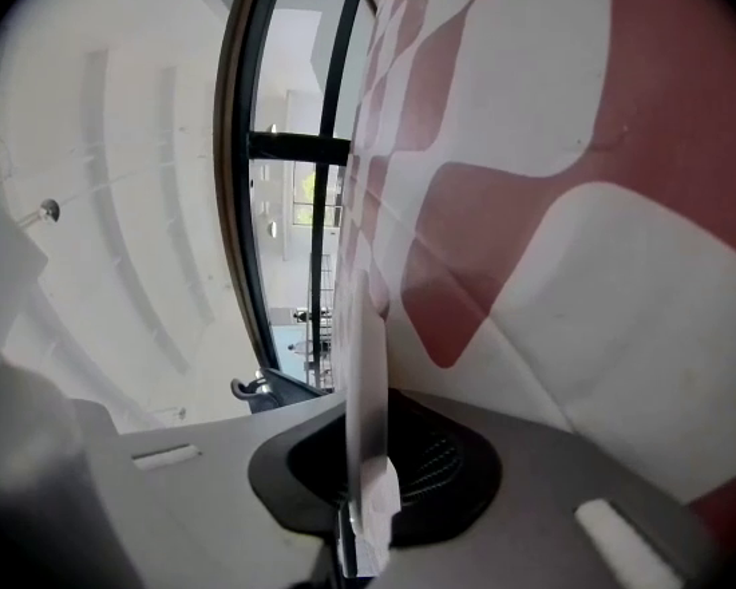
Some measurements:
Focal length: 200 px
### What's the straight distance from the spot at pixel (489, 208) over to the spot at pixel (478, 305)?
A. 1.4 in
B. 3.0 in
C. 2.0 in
A

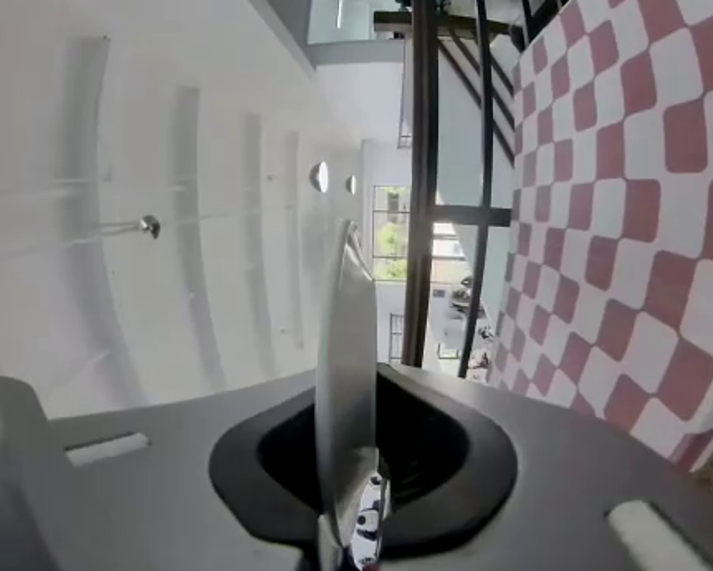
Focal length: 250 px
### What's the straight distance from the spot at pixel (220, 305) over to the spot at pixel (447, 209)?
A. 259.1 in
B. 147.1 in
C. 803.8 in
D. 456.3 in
B

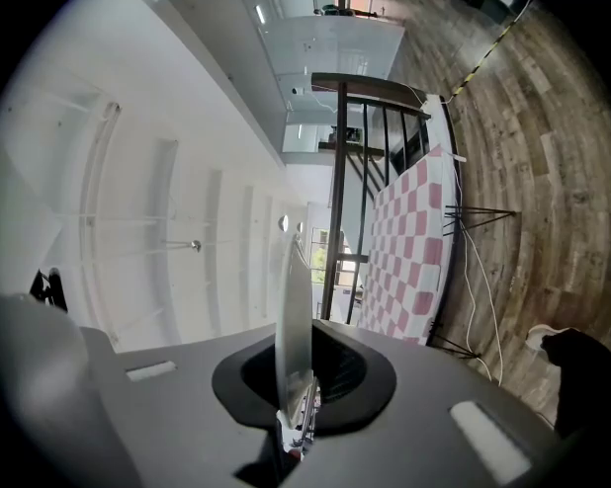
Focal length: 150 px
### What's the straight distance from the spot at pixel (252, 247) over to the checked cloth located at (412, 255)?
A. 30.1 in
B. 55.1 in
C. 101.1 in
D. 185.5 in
D

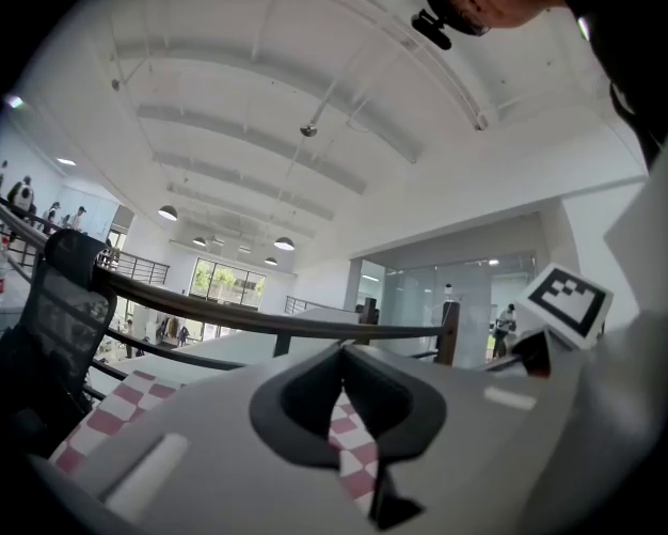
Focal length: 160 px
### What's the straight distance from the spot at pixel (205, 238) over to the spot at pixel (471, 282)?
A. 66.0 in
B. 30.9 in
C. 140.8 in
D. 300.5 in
D

